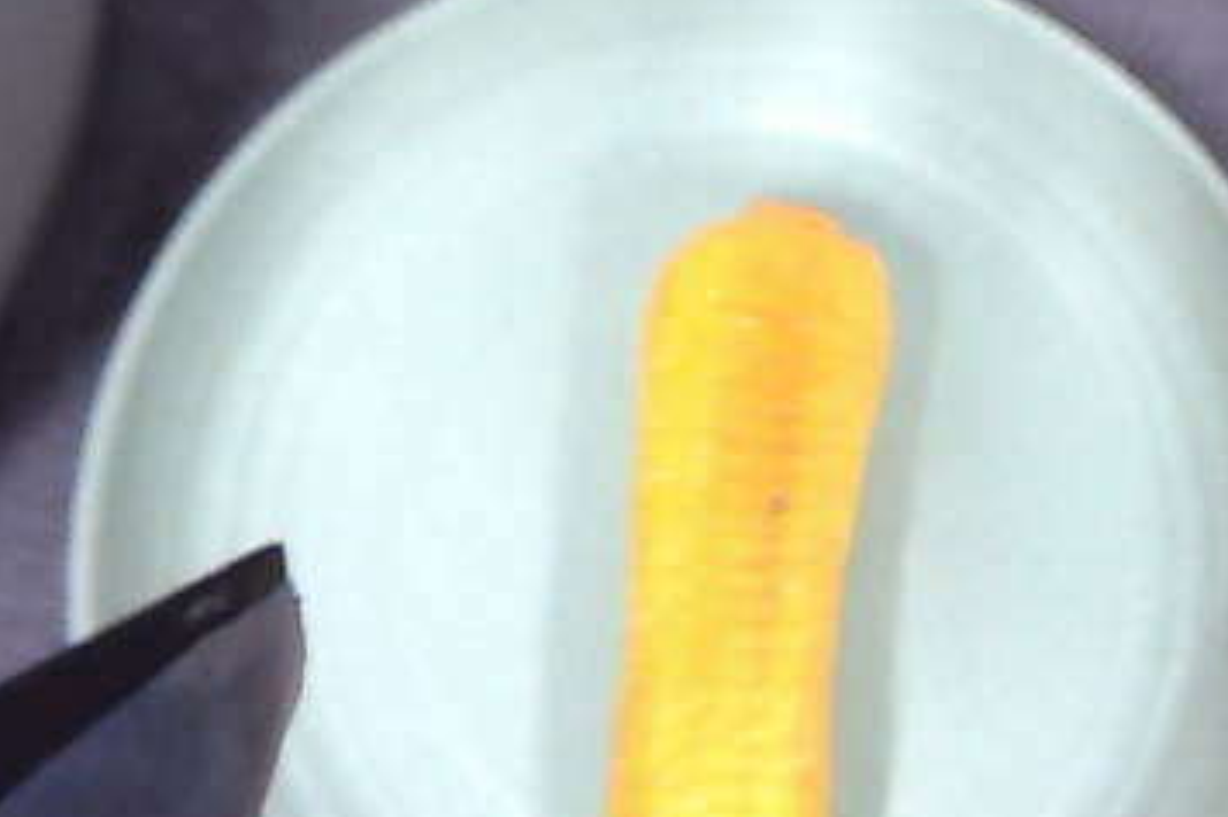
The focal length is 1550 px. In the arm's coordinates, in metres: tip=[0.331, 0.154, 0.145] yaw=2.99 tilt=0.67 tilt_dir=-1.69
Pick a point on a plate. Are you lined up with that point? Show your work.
Plate: at (384, 429)
Spot straight below the gripper: (793, 655)
Error right in the picture ≈ -0.071 m
Error up in the picture ≈ 0.039 m
Picture right, in the arm's axes = (cos(yaw), sin(yaw)) = (cos(2.99), sin(2.99)) = (-0.989, 0.151)
Picture up, in the arm's axes = (-sin(yaw), cos(yaw)) = (-0.151, -0.989)
Move = error right × picture right + error up × picture up = -0.071 × (-0.989, 0.151) + 0.039 × (-0.151, -0.989) = (0.064, -0.049) m
New position = tip + move = (0.331, 0.154) + (0.064, -0.049) = (0.395, 0.105) m
Length of the move = √(0.064² + (-0.049)²) = 0.081 m
Lined up (within 0.02 m)? 0.081 ≥ 0.02, so no
